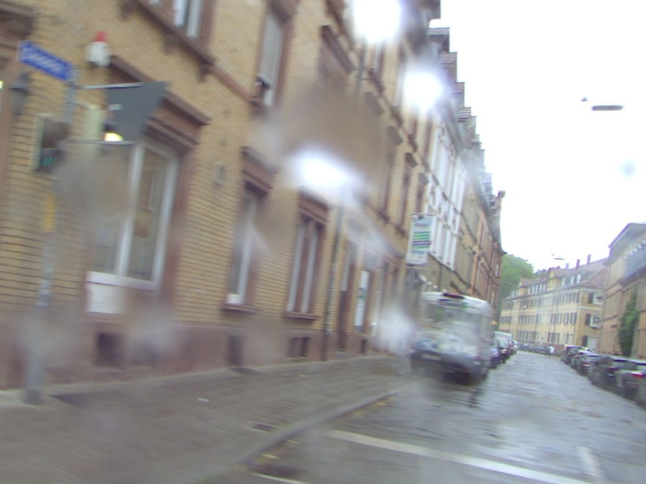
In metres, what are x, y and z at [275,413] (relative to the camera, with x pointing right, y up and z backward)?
(-0.65, -2.26, -8.94)

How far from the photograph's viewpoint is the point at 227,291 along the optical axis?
467 inches

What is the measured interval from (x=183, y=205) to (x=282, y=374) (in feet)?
14.8

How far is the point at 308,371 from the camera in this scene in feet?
49.1

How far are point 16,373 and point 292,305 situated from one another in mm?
9796

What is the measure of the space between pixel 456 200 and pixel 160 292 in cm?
3272

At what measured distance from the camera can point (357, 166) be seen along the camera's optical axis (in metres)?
19.6

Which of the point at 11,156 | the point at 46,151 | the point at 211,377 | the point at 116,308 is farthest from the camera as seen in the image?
the point at 211,377

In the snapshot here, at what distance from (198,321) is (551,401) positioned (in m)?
11.3

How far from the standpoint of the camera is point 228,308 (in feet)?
38.7

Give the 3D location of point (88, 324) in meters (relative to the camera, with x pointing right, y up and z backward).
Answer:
(-2.95, -0.99, -7.91)

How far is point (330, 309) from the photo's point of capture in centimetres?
1830

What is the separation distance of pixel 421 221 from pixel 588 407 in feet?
38.8

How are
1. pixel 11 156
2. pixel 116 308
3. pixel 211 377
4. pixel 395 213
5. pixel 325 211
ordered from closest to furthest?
pixel 11 156 < pixel 116 308 < pixel 211 377 < pixel 325 211 < pixel 395 213

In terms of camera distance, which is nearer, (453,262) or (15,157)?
(15,157)

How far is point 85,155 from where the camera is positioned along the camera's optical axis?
22.7 ft

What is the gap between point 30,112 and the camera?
6934 millimetres

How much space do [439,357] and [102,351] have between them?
12.9 metres

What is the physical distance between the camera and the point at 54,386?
288 inches

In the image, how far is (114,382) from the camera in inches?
336

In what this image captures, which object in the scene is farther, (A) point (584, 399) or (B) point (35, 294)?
(A) point (584, 399)

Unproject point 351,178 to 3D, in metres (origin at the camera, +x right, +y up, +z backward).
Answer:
(0.73, 1.69, -19.19)

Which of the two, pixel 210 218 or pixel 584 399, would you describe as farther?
pixel 584 399
